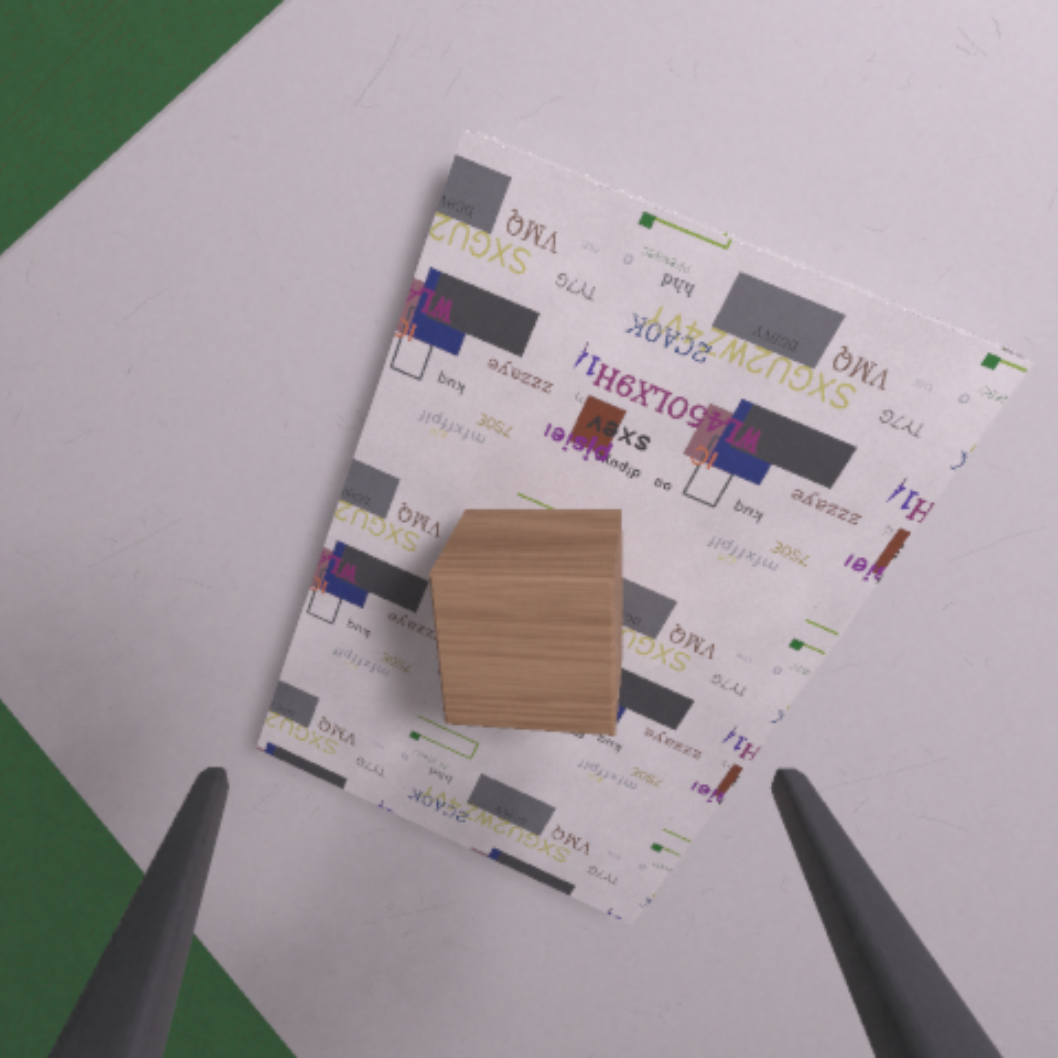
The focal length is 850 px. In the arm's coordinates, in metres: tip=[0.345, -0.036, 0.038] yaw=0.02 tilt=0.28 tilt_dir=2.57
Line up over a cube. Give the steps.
Cube: pixel (532, 620)
Going straight down, the gripper lands at: (573, 501)
Offset right in the image ≈ -0.005 m
Offset up in the image ≈ -0.015 m
Image right, in the arm's axes = (cos(yaw), sin(yaw)) = (cos(0.02), sin(0.02)) = (1.000, 0.020)
Image up, in the arm's axes = (-sin(yaw), cos(yaw)) = (-0.020, 1.000)
Move = offset right * image right + offset up * image up = -0.005 * (1.000, 0.020) + (-0.015) * (-0.020, 1.000) = (-0.005, -0.015) m
Goal = tip + move = (0.345, -0.036) + (-0.005, -0.015) = (0.340, -0.051) m
Length of the move = sqrt((-0.005)^2 + (-0.015)^2) = 0.016 m
Lined up before the move (within 0.02 m)? 0.016 < 0.02, so yes
